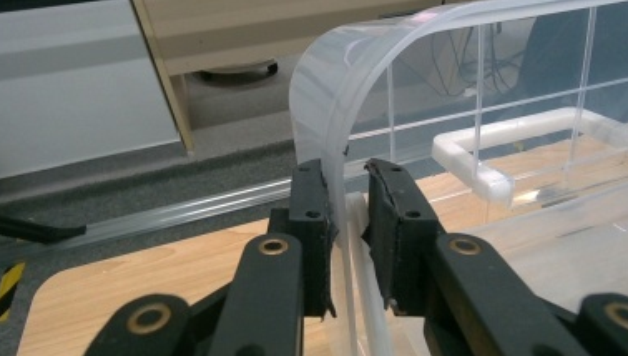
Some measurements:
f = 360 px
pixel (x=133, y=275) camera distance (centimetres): 35.2
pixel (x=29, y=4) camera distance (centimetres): 69.4
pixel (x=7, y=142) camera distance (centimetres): 116.5
